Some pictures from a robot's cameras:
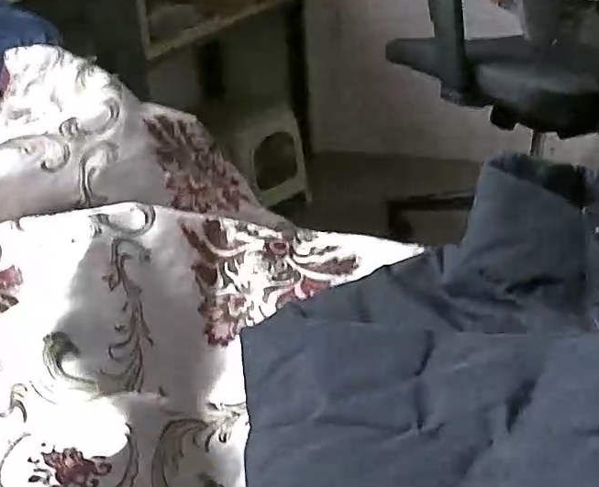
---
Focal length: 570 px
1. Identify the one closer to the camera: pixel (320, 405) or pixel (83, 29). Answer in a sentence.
Comparing pixel (320, 405) with pixel (83, 29), the nearer to the camera is pixel (320, 405).
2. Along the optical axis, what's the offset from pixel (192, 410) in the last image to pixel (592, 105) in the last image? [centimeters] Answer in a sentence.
Along the optical axis, pixel (592, 105) in the last image is offset behind pixel (192, 410) in the last image by 51.9 centimeters.
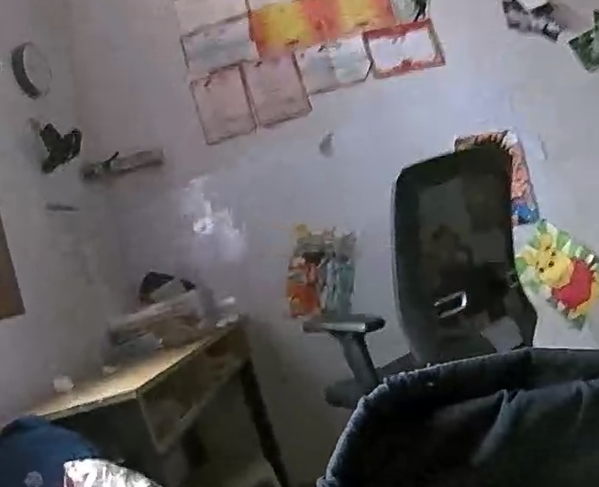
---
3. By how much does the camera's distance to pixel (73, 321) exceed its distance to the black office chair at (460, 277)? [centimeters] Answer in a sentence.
Seen from the camera, pixel (73, 321) lies further off than the black office chair at (460, 277) by about 33.3 centimeters.
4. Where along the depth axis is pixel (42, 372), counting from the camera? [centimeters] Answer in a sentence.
The picture puts pixel (42, 372) at a depth of 128.4 centimeters.
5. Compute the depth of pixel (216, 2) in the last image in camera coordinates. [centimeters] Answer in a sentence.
Pixel (216, 2) in the last image appears at a camera distance of 208.0 centimeters.
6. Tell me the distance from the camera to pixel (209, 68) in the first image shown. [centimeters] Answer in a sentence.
From the lens, pixel (209, 68) in the first image shown is about 181.7 centimeters away.
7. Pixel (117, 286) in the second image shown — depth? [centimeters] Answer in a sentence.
The camera is separated from pixel (117, 286) in the second image shown by 189.0 centimeters.
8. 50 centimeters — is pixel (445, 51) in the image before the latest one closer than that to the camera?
nope
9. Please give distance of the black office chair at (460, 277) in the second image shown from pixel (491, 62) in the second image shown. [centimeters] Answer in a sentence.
The direct distance between the black office chair at (460, 277) in the second image shown and pixel (491, 62) in the second image shown works out to 115.4 centimeters.
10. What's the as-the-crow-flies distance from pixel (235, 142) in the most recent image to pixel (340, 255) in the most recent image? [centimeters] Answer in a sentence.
Going straight from pixel (235, 142) in the most recent image to pixel (340, 255) in the most recent image covers 57.0 centimeters.
